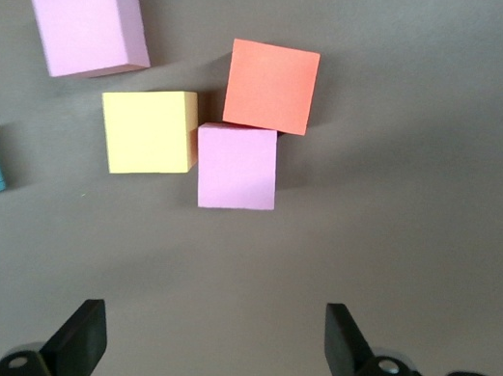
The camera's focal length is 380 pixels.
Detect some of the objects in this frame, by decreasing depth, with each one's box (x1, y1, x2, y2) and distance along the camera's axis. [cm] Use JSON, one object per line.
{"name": "purple cube", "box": [198, 123, 277, 210], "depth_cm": 28.7}
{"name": "yellow cube", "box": [103, 92, 198, 174], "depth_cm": 28.0}
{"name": "orange cube", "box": [223, 39, 321, 135], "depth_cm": 27.5}

